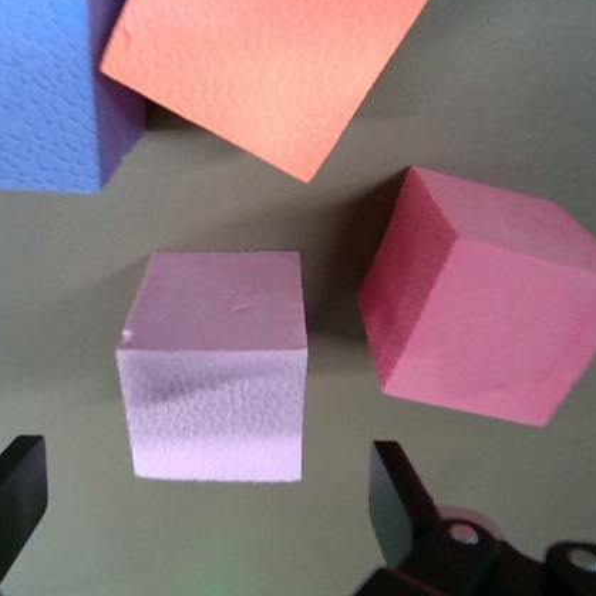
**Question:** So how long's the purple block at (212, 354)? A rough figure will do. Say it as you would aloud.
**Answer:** Eight centimetres

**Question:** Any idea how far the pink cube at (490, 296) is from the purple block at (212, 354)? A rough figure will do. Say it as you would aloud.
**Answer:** Nine centimetres

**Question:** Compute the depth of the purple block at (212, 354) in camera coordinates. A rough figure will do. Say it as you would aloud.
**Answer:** Seventeen centimetres

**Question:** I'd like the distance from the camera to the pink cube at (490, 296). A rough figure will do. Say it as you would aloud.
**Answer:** Sixteen centimetres

